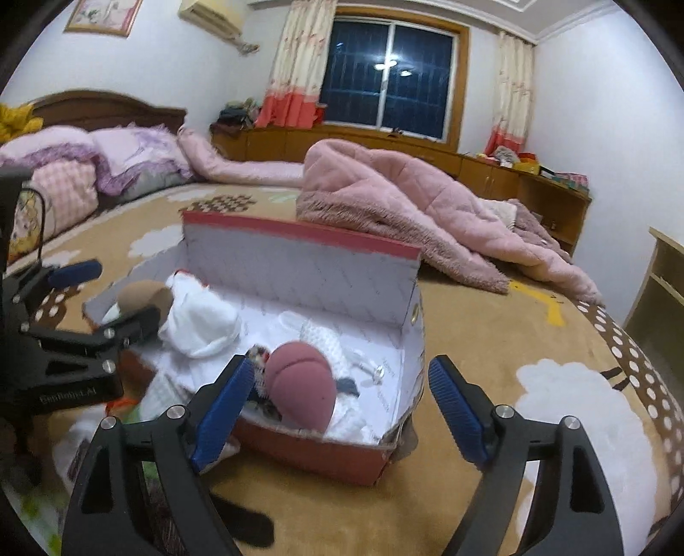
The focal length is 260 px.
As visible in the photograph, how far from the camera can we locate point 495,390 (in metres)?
0.190

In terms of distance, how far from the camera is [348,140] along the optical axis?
196.7 cm

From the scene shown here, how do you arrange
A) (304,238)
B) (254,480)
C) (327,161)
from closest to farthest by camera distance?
(254,480) → (304,238) → (327,161)

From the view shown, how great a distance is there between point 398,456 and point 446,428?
0.077 metres

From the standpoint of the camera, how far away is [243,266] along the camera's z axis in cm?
27.6

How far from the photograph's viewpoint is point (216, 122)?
6.400ft

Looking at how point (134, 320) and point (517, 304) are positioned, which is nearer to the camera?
point (134, 320)

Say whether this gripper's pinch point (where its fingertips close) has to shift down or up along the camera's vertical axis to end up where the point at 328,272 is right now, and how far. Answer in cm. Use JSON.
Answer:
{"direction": "up", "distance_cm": 5.1}

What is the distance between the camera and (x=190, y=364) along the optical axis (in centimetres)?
18.4

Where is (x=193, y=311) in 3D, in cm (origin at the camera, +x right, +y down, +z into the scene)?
(-11.5, 1.8, 18.1)

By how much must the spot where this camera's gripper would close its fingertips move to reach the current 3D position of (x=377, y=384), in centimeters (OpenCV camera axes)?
(2.6, 3.8, 6.2)

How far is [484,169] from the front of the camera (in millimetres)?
1785

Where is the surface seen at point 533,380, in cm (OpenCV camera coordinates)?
(18.9, 9.2, 19.8)

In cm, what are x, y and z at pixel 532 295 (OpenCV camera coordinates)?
(32.4, 1.3, 36.3)

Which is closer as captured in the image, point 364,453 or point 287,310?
point 364,453

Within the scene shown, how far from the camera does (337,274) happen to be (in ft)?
0.815

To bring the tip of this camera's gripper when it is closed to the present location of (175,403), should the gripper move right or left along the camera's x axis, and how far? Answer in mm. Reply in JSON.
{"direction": "left", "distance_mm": 79}

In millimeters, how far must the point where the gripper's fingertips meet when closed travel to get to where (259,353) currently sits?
55

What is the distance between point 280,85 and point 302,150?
2.593 feet

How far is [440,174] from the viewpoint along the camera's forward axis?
0.454m

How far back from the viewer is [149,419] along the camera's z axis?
0.089m

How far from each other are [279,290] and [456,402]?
227mm

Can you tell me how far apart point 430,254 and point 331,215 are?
14.9cm

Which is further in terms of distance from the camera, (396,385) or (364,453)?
(396,385)

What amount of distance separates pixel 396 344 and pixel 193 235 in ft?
0.851

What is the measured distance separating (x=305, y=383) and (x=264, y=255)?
0.171 meters

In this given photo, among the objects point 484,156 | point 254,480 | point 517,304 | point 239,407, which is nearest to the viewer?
point 239,407
